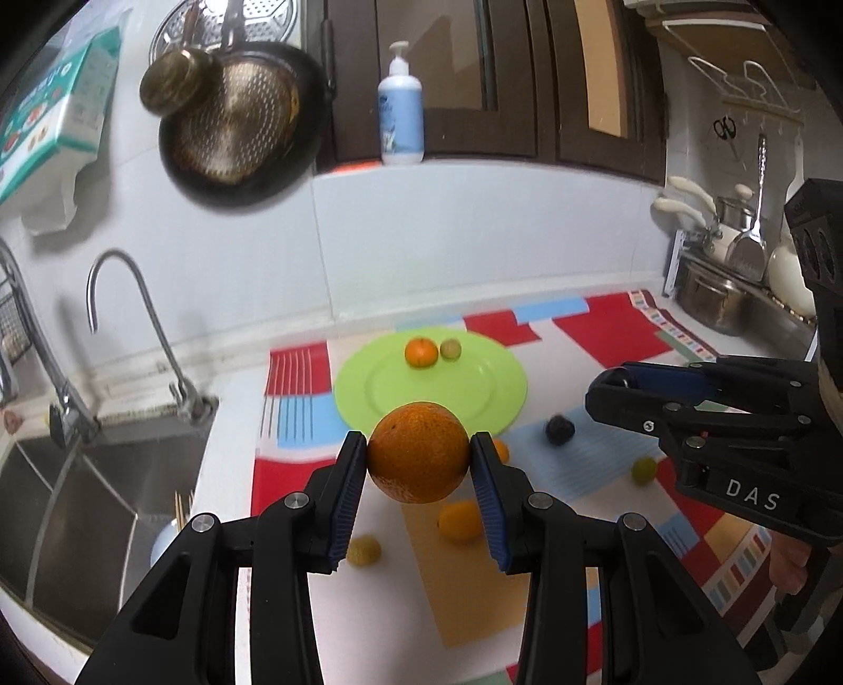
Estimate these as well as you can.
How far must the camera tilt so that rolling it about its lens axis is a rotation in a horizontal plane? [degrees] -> 58
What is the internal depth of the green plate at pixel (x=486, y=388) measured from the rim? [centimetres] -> 1.5
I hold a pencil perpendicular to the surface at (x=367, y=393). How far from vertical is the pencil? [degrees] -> 22
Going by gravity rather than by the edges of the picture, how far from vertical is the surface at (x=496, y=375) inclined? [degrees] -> 73
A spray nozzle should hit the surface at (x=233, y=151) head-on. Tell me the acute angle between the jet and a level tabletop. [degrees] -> 4
